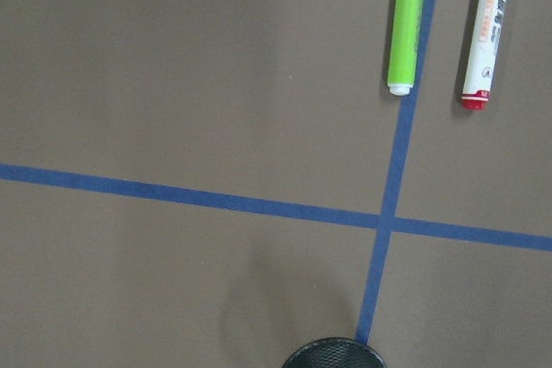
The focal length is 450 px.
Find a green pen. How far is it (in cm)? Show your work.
Pixel: (406, 34)
Edge pixels: (392, 33), (418, 36)
Span in pixels = √((418 - 392)² + (36 - 33)²) = 26 px
Real span ≈ 1.5 cm
Distance = focal length × real span / span in pixels = 450 × 1.5 / 26 = 26.0 cm
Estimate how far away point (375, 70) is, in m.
0.28
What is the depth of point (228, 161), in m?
0.29
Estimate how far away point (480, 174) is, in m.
0.30
